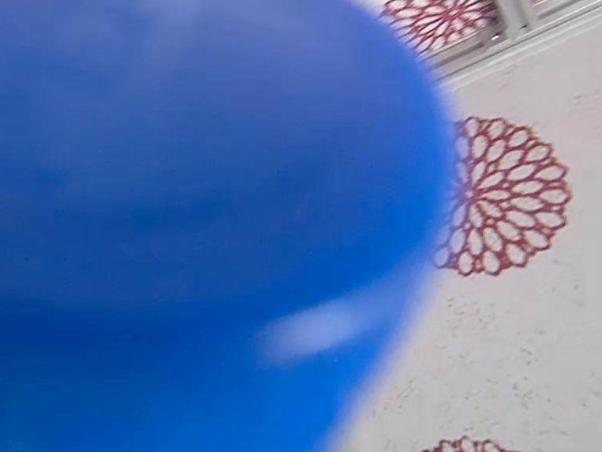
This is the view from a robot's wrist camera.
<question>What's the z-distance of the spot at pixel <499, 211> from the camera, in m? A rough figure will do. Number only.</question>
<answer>0.85</answer>
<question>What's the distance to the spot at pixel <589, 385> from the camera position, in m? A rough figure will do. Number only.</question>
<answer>0.79</answer>
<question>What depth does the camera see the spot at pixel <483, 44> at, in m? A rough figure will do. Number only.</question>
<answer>0.86</answer>
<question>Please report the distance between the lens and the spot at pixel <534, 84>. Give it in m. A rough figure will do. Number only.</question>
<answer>0.86</answer>
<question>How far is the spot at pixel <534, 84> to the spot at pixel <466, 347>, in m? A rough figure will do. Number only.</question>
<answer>0.34</answer>
